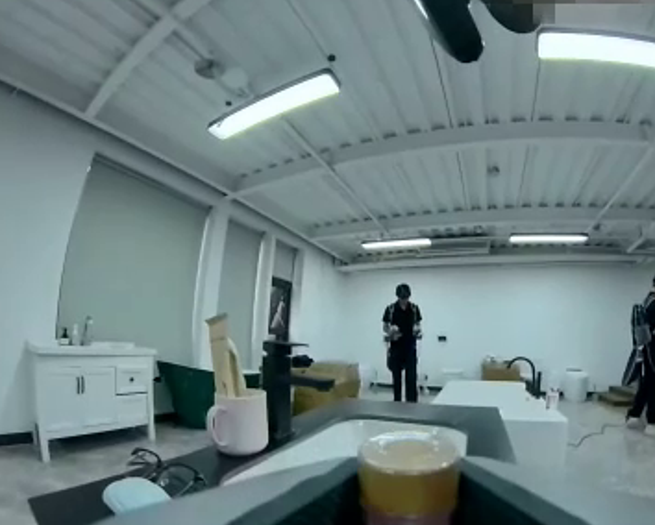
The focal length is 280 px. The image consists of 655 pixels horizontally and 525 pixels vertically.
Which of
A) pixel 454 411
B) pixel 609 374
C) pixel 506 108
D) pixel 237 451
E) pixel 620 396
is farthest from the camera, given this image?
pixel 609 374

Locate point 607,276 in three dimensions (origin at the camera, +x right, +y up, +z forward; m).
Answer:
(4.389, 0.037, 3.085)

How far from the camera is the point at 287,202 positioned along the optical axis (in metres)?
3.999

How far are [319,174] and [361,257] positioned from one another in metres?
1.951

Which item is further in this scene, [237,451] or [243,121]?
[243,121]

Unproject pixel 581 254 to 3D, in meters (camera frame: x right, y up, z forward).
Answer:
(3.912, 0.353, 3.298)

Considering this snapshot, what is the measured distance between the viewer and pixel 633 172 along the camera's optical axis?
1745 millimetres

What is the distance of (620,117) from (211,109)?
3399 mm

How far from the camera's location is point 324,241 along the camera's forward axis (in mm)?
4770

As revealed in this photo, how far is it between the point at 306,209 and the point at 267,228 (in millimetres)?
614

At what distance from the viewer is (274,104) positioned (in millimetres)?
1919

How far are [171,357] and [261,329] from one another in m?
1.319

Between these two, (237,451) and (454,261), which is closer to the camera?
(237,451)

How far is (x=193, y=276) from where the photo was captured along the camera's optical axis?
3256mm

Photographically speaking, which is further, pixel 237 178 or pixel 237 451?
pixel 237 178

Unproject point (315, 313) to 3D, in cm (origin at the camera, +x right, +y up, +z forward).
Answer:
(-21.2, -82.3, 459.8)

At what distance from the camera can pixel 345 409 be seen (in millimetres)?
670

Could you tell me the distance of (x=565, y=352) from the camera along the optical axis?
124.09 inches

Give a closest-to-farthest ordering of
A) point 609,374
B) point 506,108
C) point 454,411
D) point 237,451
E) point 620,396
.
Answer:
point 237,451 → point 454,411 → point 506,108 → point 620,396 → point 609,374

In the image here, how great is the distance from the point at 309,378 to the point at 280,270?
418.0cm

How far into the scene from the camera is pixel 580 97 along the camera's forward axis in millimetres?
1509

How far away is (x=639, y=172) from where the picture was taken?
1.841 metres

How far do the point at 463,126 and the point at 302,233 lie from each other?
2.857 meters
